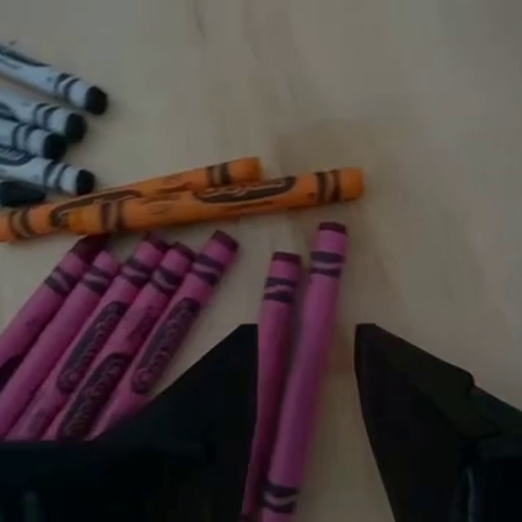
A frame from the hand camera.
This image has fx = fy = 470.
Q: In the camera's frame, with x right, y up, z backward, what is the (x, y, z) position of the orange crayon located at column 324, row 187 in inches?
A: (0.6, 0.9, -5.3)
